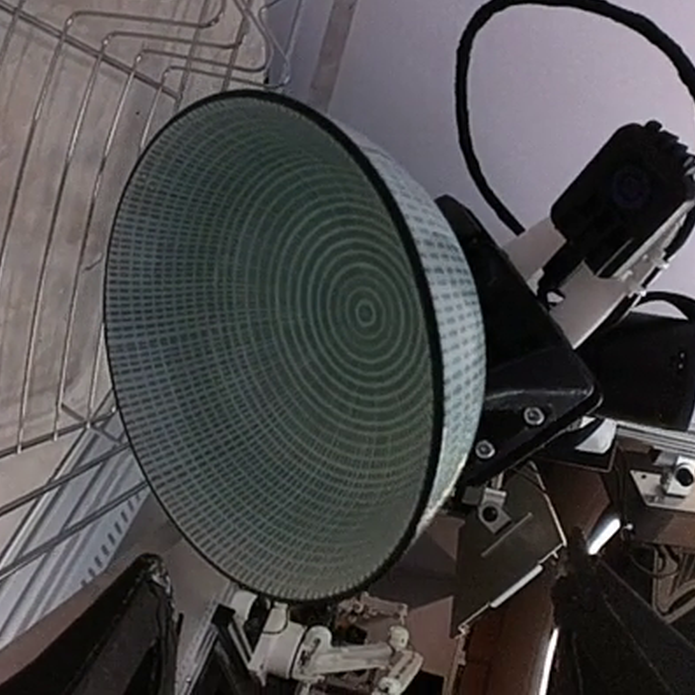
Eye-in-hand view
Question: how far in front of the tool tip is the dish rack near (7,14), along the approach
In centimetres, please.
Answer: 18.6 cm ahead.

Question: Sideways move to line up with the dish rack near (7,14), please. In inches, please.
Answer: That's 5.8 in left.

